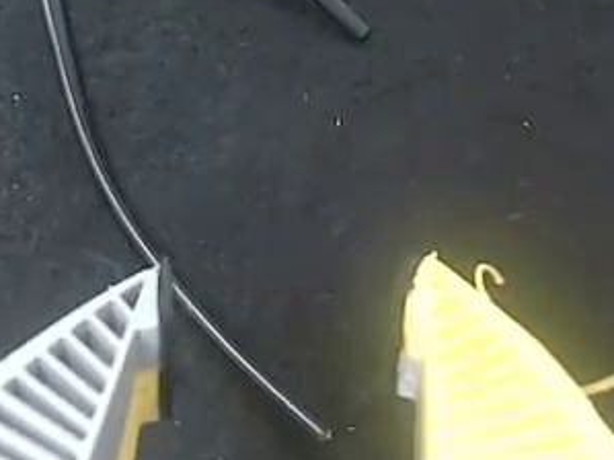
Between the spot at pixel x=354, y=288 and the spot at pixel x=339, y=374, how far is it, in inches? Answer in a sentence.
The 3D distance between the spot at pixel x=339, y=374 and the spot at pixel x=354, y=288 comes to 0.7 inches.

Between the spot at pixel x=571, y=253 and the spot at pixel x=163, y=175, how far is it, in inches? Answer in a sentence.
In the real scene, the spot at pixel x=163, y=175 and the spot at pixel x=571, y=253 are separated by 3.5 inches, point to point.

From this vantage point, how far off is the spot at pixel x=181, y=224, in inches? Answer in a sentence.
The estimated depth of the spot at pixel x=181, y=224 from the camera is 7.4 inches.

